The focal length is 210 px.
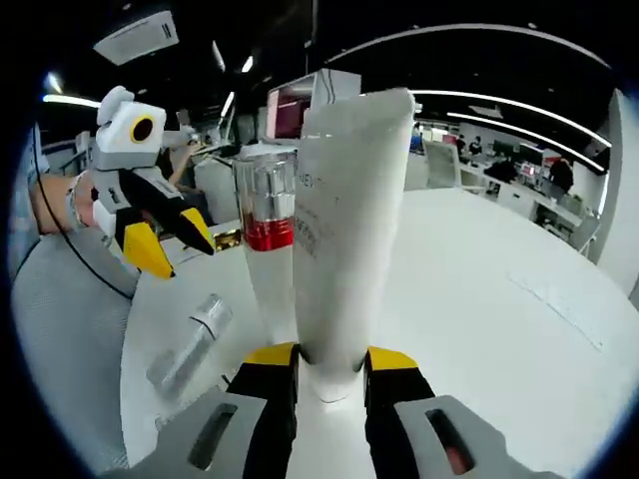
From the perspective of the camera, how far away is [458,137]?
355.6 cm

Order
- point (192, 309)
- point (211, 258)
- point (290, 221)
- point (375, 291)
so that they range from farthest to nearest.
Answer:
point (211, 258), point (192, 309), point (290, 221), point (375, 291)

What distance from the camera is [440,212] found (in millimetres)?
525

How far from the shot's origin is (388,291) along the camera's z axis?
0.831ft

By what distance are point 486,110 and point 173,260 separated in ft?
16.97

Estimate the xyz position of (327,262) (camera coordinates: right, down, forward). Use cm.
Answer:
(-0.1, 0.4, 6.5)

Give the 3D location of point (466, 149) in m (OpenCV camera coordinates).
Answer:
(2.884, -2.170, 3.496)

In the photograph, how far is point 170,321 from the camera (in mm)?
185

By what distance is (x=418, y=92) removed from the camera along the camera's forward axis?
3604 mm

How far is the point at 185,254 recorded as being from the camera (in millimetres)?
308

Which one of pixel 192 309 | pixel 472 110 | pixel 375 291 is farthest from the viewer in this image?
pixel 472 110

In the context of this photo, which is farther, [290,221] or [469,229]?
[469,229]

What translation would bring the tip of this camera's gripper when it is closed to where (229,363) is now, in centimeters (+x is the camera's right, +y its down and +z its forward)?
(-10.6, 4.9, 2.9)

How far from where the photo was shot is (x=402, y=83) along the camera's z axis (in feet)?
11.58

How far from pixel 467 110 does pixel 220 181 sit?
486.0cm

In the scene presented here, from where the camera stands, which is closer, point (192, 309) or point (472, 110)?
point (192, 309)

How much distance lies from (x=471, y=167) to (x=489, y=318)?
9.081 ft

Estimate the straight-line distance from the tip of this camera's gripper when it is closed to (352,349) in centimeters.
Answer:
4.8

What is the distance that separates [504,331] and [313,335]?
0.823 feet

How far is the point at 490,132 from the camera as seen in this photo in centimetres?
292.1

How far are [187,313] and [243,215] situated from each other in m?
0.18

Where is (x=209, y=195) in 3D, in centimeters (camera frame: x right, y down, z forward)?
(-100.4, -44.6, 146.5)

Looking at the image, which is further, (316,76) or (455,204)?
(455,204)

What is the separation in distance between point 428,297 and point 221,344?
0.24m

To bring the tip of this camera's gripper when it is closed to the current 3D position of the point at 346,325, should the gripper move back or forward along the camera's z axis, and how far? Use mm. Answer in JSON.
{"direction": "back", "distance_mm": 54}

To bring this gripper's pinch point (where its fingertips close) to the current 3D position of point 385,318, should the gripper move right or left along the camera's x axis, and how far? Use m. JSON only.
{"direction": "right", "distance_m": 0.046}

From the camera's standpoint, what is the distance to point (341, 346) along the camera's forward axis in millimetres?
80
